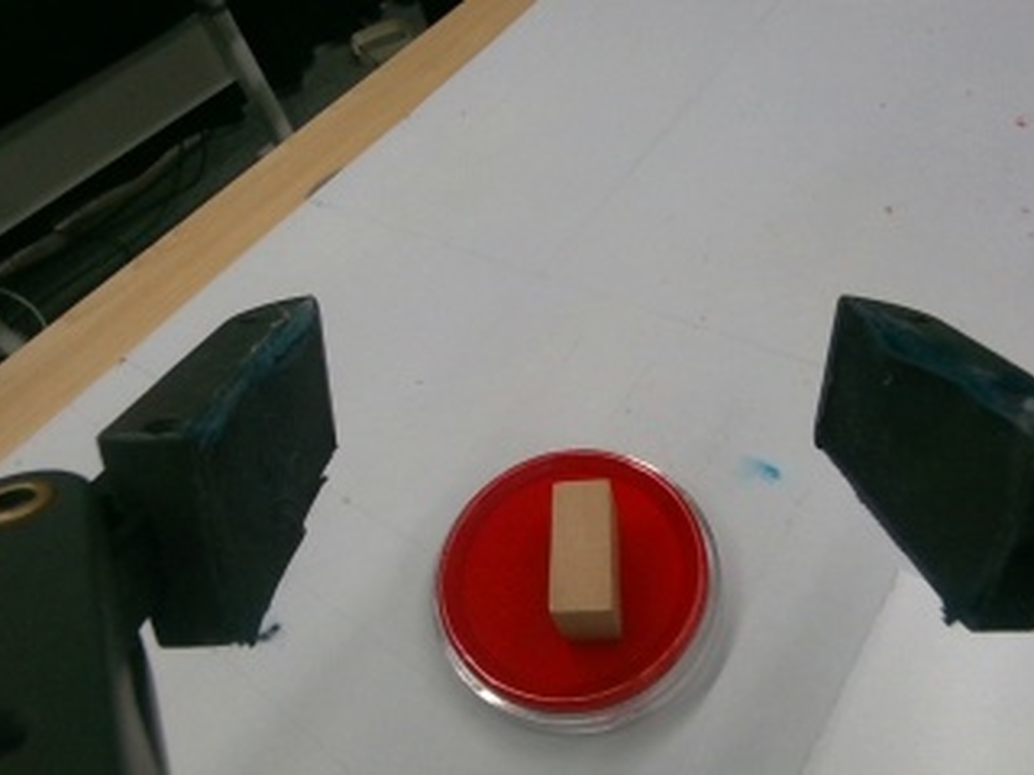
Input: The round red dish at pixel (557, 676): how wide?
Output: Somewhere near 8 centimetres.
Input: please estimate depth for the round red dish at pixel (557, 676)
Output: About 18 centimetres from the camera.
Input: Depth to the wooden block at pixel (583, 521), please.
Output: It's roughly 18 centimetres from the lens.
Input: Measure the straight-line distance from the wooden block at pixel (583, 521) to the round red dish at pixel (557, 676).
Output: Around 4 centimetres.
